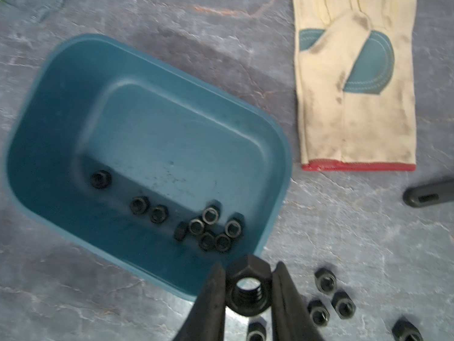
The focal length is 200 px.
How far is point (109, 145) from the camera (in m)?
0.239
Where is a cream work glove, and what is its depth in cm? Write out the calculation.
Position in the image: (354, 19)
Endpoints: (295, 76), (413, 76)
Span in the image = 413 - 295 = 118 px
Physical span: about 12.9 cm
Distance from the camera = focal length * physical span / span in the image = 200 * 12.9 / 118 = 21.9 cm
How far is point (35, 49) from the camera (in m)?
0.251
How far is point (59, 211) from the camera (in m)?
0.195
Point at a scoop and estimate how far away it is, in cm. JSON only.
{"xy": [429, 197], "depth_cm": 22.2}
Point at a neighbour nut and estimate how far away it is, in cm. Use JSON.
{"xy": [318, 310], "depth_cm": 22.6}
